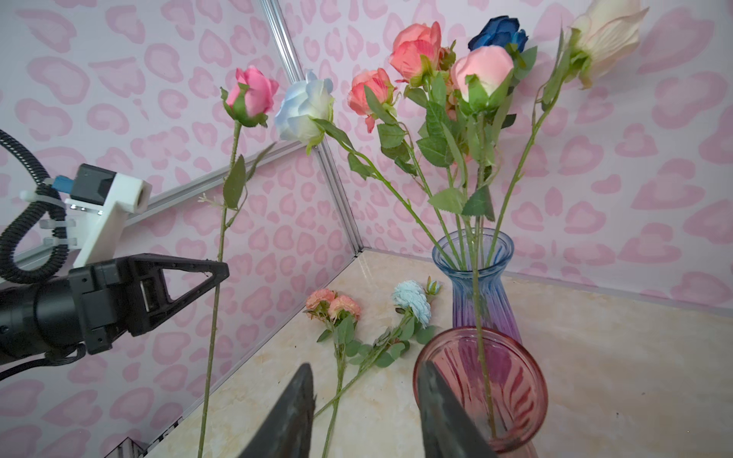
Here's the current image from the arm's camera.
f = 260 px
Input: What is the depth value of the spot at (x=579, y=22) in centimeters?
Output: 27.7 cm
Input: Find the distance between the spot at (x=409, y=388) and the camera. [centimeters]
Output: 43.9 cm
Input: nearer the camera? the spot at (x=157, y=379) or the spot at (x=283, y=239)
Output: The spot at (x=157, y=379)
Input: camera to the spot at (x=268, y=234) distance pls
[centimeters]
Output: 74.2 cm
Input: Please tell me the depth of the spot at (x=577, y=341) as seen from the camera. [centimeters]
Output: 41.3 cm
Input: how far between the spot at (x=157, y=379) and the spot at (x=283, y=239)
[centimeters]
Output: 41.7 cm
Input: how far away is the spot at (x=213, y=163) from the camera in this shot
[centimeters]
Output: 63.2 cm
